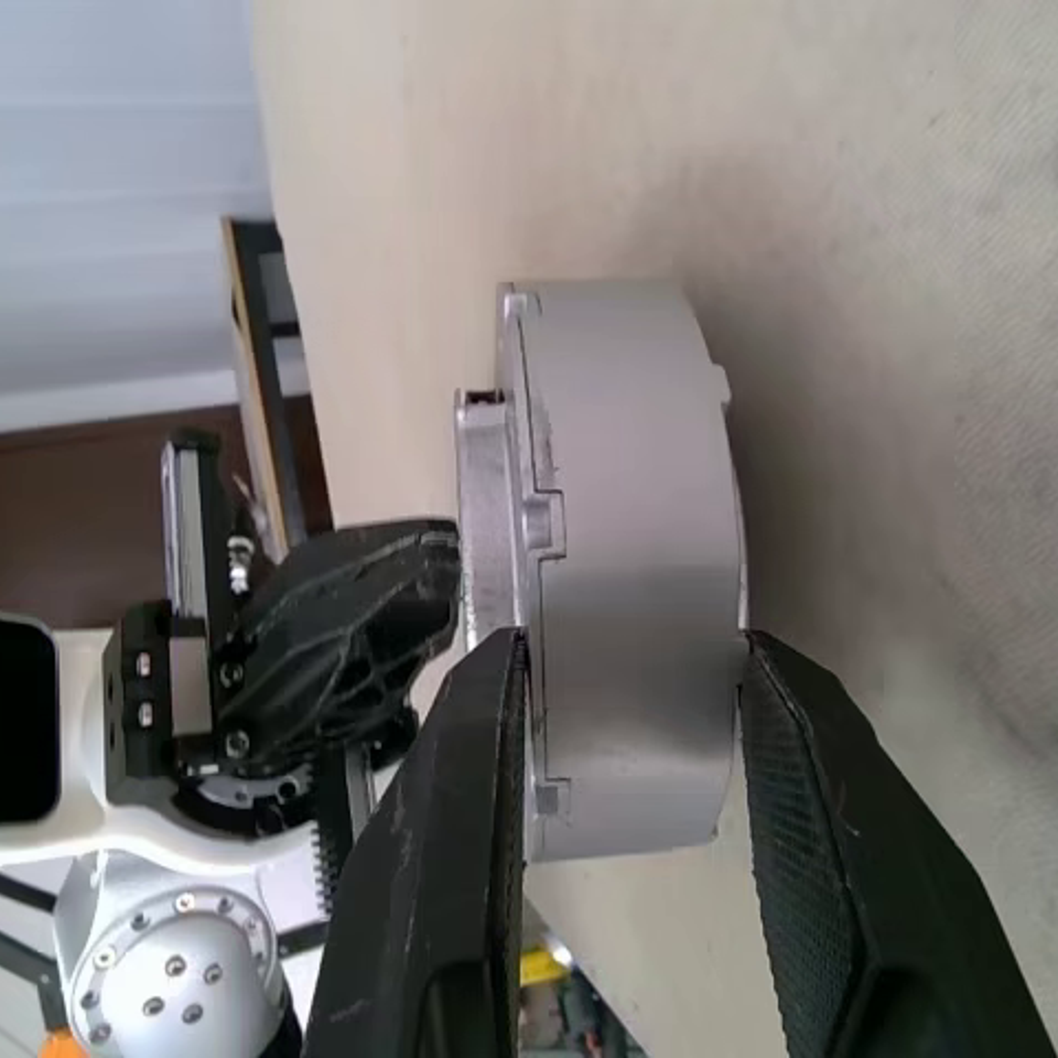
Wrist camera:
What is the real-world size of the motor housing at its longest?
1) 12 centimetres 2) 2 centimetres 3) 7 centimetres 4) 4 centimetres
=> 3
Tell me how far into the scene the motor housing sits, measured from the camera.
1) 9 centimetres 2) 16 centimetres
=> 1
